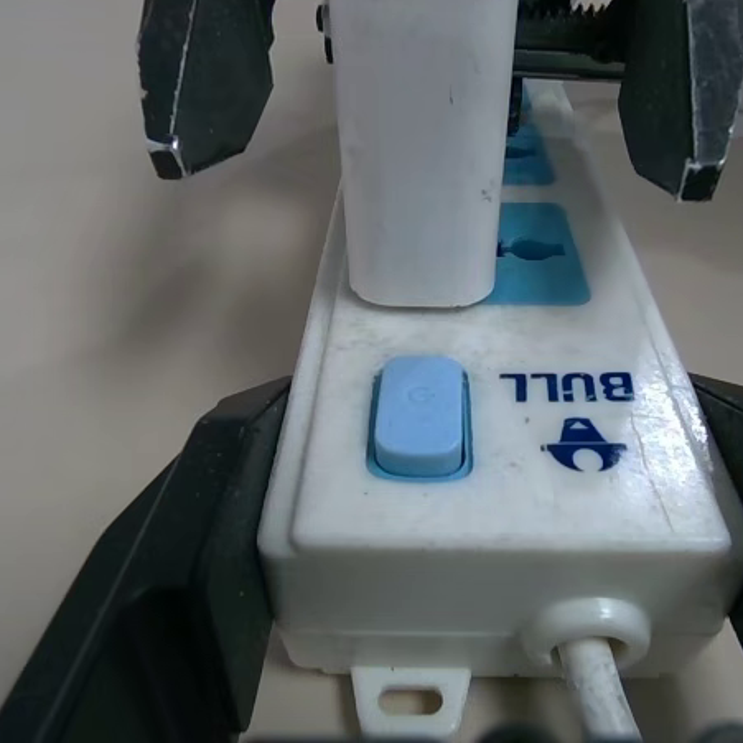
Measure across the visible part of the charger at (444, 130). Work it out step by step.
Actual span ≈ 2.2 cm
Opposite edges: (338, 130), (506, 130)
Apparent span = 506 − 338 = 168 px
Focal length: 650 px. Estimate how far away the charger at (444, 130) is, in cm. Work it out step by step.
Depth = focal length × actual span ÷ apparent span = 650 × 2.2 ÷ 168 = 8.5 cm
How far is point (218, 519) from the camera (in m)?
0.065
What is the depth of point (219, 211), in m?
0.186
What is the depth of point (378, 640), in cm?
8.5
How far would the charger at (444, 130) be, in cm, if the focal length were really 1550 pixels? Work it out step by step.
Depth = focal length × actual span ÷ apparent span = 1550 × 2.2 ÷ 168 = 20.3 cm
